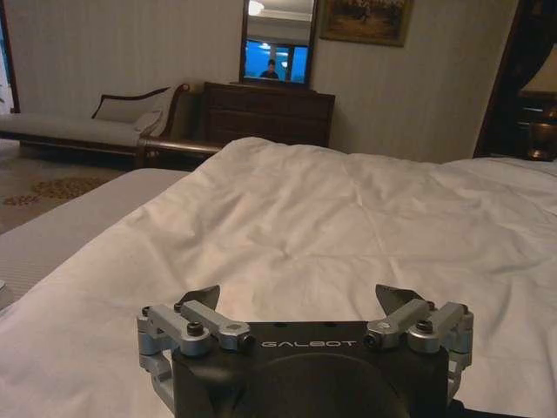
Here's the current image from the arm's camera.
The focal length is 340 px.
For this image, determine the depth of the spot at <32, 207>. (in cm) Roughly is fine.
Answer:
Somewhere near 212 cm.
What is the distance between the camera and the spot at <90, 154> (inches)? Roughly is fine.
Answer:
136 in or so.
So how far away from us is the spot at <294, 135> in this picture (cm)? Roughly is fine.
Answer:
The spot at <294, 135> sits about 309 cm away.
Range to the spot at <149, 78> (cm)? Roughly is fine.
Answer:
I'd estimate 344 cm.
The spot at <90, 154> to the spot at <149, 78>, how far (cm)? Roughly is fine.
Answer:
It's about 96 cm.
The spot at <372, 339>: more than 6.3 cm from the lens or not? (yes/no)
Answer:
yes
